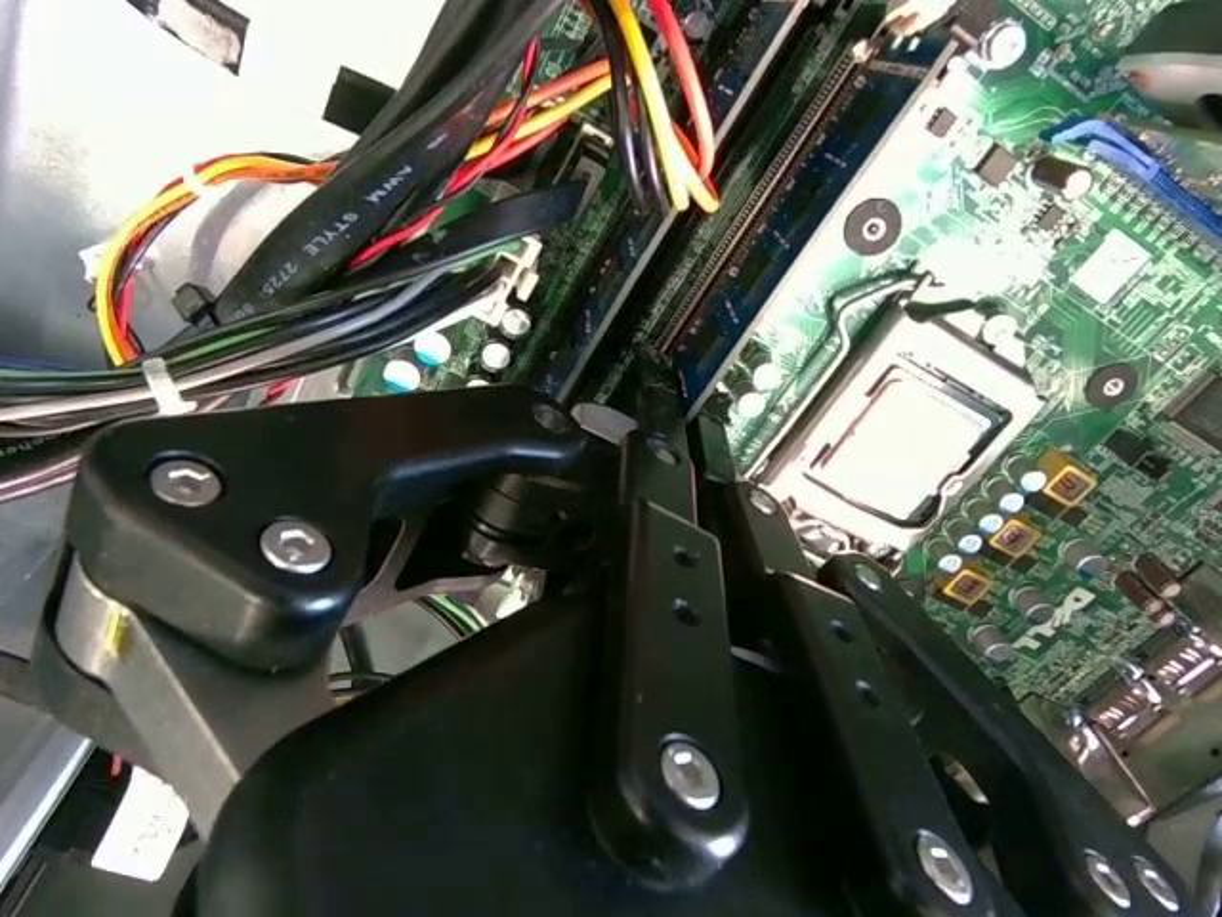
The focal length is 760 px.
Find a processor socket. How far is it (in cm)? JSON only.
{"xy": [923, 409], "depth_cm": 17.4}
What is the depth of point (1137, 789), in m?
0.219
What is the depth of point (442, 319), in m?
0.120
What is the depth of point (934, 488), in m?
0.185
